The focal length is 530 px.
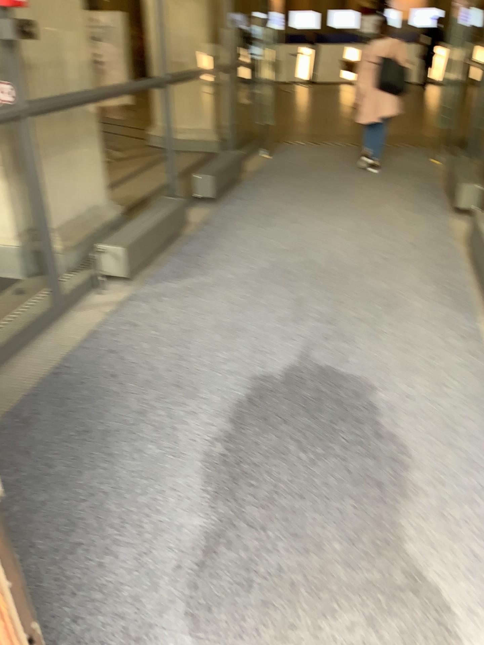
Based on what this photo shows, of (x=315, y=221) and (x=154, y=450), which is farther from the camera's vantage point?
(x=315, y=221)

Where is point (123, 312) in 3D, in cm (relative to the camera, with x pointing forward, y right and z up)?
(322, -72, 5)

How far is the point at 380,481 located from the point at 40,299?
2.38 meters

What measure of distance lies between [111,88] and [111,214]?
1282 mm

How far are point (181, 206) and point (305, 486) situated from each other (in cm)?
290

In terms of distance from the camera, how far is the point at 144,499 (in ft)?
6.32

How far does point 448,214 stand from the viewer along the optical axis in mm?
4980

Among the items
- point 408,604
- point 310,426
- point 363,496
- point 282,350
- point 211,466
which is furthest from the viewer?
point 282,350

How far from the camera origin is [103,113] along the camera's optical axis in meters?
4.32

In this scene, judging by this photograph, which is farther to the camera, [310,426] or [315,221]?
[315,221]

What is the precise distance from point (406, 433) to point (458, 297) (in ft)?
4.93

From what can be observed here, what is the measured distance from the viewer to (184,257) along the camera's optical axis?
403 centimetres

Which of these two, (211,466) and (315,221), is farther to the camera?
(315,221)

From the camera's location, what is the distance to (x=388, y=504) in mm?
1893

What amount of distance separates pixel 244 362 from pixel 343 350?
1.74 ft

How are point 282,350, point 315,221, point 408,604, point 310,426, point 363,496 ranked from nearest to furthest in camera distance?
point 408,604 < point 363,496 < point 310,426 < point 282,350 < point 315,221

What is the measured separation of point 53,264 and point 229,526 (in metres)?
1.95

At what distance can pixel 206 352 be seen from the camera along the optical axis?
2.81 metres

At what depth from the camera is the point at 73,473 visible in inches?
80.0

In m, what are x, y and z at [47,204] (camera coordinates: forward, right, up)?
(3.64, -1.33, 0.79)

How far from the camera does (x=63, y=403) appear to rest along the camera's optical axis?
243cm

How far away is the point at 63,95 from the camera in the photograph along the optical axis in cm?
297

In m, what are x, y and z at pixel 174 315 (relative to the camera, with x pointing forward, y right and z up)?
(3.19, -0.41, 0.03)
